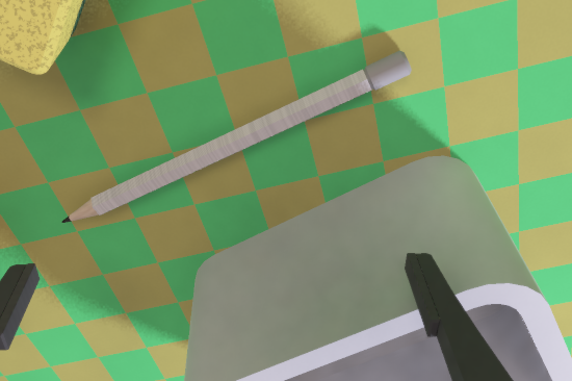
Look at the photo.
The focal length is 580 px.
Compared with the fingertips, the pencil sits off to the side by 0.007 m right.
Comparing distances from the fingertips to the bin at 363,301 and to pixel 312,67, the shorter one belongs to the bin.
